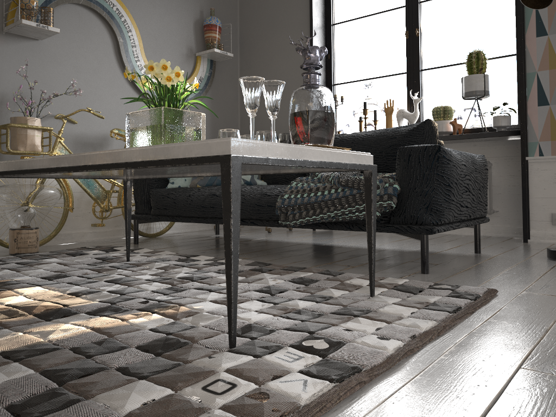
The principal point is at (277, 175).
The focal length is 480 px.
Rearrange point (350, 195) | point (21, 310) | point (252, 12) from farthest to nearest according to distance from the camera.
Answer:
1. point (252, 12)
2. point (350, 195)
3. point (21, 310)

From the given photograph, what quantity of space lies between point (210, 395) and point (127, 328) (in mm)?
517

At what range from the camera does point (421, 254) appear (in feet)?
7.10

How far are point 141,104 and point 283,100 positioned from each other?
1374 mm

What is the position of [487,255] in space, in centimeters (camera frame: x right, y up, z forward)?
(118, -45, 270)

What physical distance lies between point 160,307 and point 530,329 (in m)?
1.06

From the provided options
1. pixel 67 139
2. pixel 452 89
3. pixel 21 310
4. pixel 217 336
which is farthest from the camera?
pixel 452 89

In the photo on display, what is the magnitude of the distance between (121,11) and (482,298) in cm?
356

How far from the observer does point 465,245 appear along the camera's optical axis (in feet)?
10.5

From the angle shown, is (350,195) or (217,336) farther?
(350,195)

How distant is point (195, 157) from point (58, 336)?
1.86 ft

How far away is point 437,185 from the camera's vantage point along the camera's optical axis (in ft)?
7.11

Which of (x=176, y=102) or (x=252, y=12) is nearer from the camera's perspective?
(x=176, y=102)

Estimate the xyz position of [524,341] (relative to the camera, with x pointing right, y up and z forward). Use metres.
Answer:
(0.61, -0.41, 1.19)

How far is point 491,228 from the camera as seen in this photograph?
3.79 m

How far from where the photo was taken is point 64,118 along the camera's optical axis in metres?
3.37

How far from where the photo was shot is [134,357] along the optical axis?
1053 mm

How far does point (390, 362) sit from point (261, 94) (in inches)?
162

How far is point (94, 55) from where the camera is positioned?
381cm

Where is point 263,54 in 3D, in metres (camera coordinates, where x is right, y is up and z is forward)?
(-0.15, 1.25, 4.93)

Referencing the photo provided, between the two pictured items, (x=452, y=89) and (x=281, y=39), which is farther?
(x=452, y=89)

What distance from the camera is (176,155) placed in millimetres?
1232

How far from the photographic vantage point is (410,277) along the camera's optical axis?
208 cm
